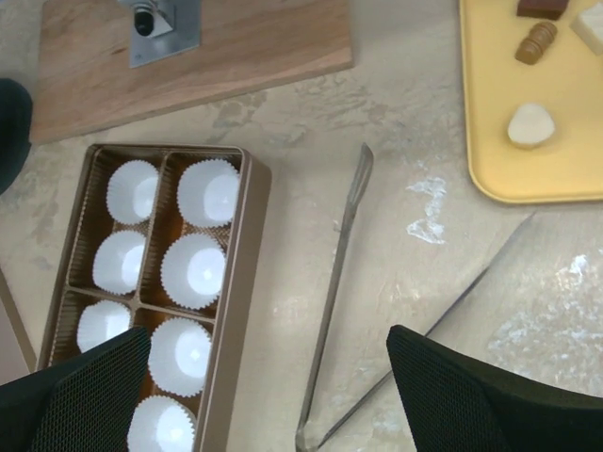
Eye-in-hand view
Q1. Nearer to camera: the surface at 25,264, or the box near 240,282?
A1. That's the box near 240,282.

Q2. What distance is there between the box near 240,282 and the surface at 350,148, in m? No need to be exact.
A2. Roughly 0.17 meters.

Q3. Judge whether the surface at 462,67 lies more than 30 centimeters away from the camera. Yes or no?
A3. Yes

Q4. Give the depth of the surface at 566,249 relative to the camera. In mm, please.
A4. Close to 327 millimeters.

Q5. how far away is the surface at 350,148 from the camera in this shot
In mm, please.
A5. The surface at 350,148 sits about 398 millimeters away.

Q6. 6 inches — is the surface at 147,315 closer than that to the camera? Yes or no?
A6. No

